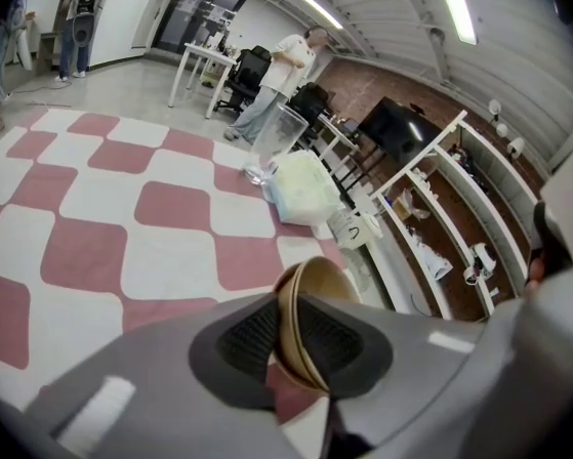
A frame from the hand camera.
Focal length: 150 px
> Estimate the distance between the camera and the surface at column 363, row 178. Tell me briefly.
Close to 2.49m.
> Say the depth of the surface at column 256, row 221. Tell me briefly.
0.22m.
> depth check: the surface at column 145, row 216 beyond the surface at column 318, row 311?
Yes.
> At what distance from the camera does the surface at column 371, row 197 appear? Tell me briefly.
Roughly 1.75m from the viewpoint.
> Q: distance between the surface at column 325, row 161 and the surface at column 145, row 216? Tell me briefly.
Close to 3.56m.
